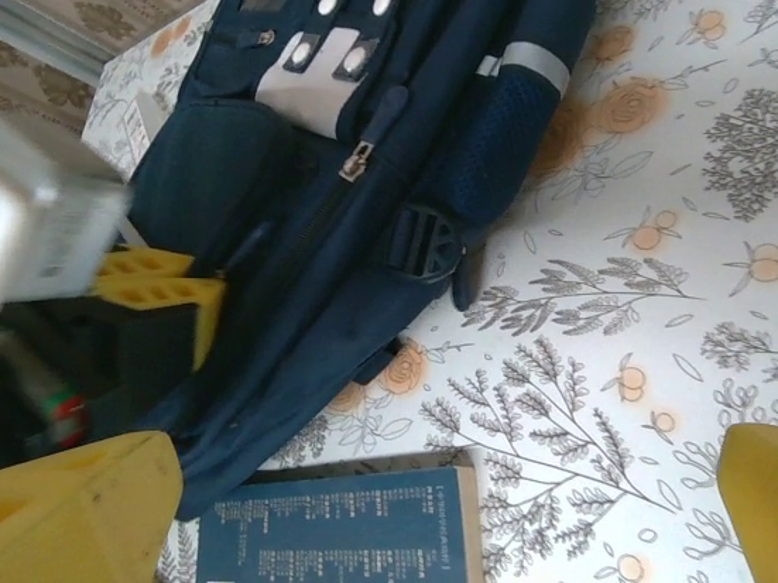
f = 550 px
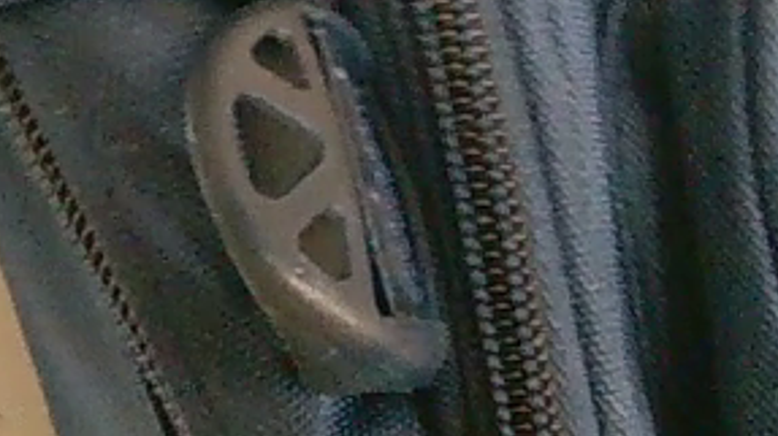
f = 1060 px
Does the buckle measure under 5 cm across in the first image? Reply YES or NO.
YES
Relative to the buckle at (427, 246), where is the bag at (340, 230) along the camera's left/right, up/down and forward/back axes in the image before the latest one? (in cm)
Left: 3.8 cm, then up: 0.7 cm, then forward: 0.4 cm
